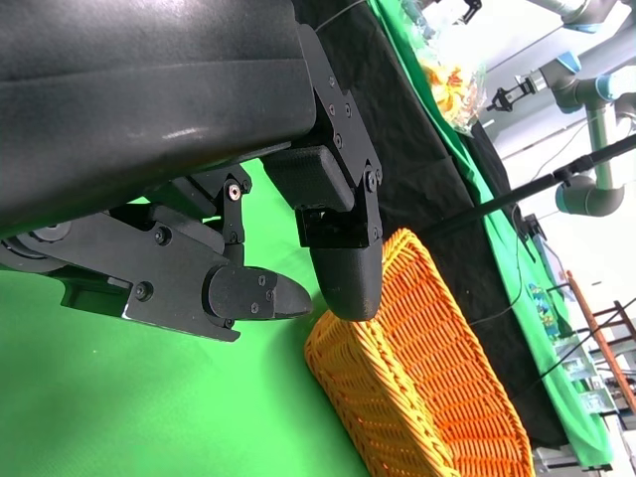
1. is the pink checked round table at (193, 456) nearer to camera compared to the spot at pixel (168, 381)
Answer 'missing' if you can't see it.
missing
2. Tell me whether the basket at (427, 388) is closer to the camera than the spot at pixel (549, 283). Answer 'missing' if you can't see it.
Yep.
